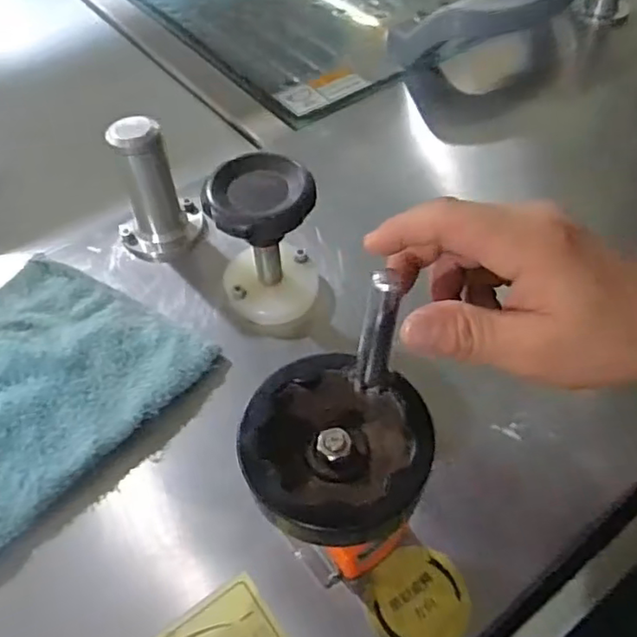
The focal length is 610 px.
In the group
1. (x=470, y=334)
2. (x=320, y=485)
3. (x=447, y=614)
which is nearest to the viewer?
(x=470, y=334)

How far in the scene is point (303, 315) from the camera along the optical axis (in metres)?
0.467

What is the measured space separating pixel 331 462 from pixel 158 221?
29.4 centimetres

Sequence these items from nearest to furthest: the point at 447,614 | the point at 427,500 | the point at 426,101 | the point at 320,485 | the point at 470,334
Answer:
the point at 470,334 < the point at 320,485 < the point at 447,614 < the point at 427,500 < the point at 426,101

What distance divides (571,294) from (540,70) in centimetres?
65.9

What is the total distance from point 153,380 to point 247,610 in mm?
163

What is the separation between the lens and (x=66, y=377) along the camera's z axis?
1.379 ft

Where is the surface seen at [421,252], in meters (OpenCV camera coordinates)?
(0.052, -0.033, 0.309)

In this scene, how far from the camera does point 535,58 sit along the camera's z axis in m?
0.789

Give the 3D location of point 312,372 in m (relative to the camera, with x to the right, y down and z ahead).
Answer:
(-0.003, 0.029, 0.326)

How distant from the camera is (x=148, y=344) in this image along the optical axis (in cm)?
44.3

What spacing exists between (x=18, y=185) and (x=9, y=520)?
20.86 inches

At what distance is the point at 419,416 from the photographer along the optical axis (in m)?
0.310

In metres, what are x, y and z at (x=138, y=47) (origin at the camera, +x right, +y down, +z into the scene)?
(-0.215, -0.323, 0.728)

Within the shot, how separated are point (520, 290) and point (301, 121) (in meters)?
0.434

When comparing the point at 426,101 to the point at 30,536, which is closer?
the point at 30,536

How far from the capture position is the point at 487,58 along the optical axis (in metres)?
0.747

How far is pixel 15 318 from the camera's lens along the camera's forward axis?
1.548ft

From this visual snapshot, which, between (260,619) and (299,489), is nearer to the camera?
(299,489)

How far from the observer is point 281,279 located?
1.563 feet

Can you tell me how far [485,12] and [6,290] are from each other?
1.806 ft

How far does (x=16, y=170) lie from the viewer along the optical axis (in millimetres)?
761

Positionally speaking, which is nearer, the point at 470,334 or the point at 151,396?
the point at 470,334
